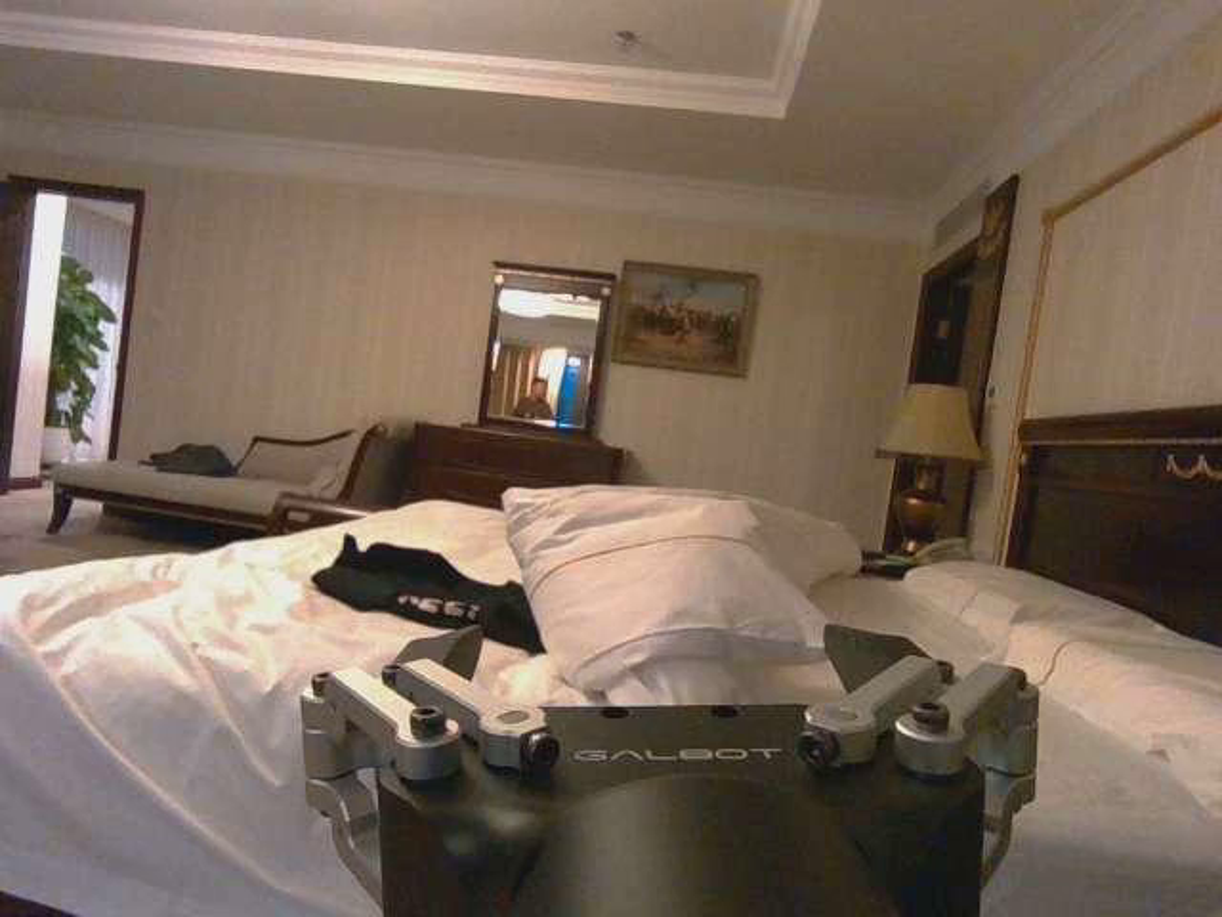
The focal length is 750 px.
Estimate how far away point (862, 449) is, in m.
4.275
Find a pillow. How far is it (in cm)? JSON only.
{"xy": [638, 574], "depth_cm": 102.0}
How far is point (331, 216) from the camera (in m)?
4.465
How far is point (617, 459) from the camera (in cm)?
395.5
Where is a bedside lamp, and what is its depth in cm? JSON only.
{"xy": [930, 430], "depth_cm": 292.7}
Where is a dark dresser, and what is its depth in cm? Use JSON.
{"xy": [461, 463], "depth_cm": 400.3}
